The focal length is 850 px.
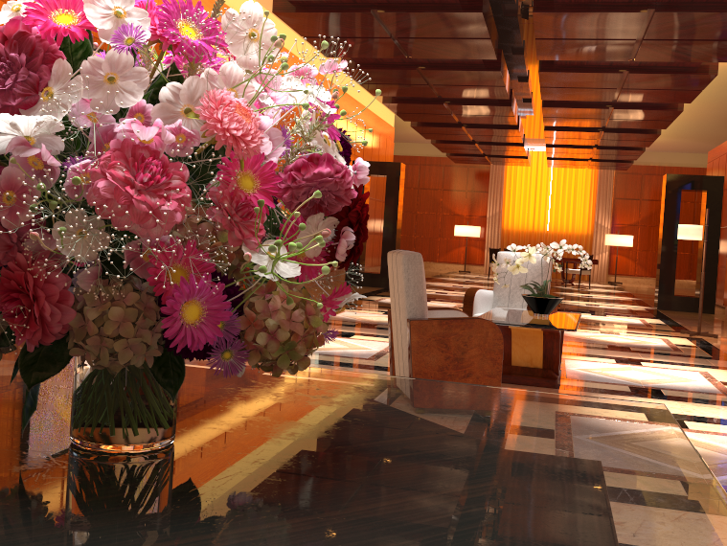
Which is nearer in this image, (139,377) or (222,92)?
(222,92)

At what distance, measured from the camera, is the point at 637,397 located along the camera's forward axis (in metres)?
6.21

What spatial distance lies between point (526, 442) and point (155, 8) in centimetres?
84

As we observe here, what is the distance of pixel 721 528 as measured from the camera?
3.22 ft

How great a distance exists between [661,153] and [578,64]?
17.1 metres

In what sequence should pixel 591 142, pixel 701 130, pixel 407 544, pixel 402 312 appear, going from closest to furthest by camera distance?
1. pixel 407 544
2. pixel 402 312
3. pixel 591 142
4. pixel 701 130

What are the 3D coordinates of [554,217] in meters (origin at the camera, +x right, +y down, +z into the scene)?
(6.11, -1.77, 27.30)

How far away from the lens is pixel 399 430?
1355 mm

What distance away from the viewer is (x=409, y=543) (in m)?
0.86

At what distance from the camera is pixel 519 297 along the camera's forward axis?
8227 mm

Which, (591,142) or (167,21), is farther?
(591,142)

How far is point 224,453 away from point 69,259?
361 mm

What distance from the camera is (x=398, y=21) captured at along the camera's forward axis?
8.78m

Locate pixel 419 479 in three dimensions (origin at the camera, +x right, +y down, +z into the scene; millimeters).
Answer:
(70, 262, 1091)

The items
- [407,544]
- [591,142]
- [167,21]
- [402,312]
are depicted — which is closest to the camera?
[407,544]

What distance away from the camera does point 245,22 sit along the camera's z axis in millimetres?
1009

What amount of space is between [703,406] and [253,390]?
5.15 m

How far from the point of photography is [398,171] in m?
16.7

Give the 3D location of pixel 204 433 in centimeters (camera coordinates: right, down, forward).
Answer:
(-23, 24, 125)

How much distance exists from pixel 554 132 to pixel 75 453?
1648 centimetres

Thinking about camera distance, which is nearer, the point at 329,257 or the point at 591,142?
the point at 329,257

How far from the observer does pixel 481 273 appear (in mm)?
27690

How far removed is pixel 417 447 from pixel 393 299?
415cm
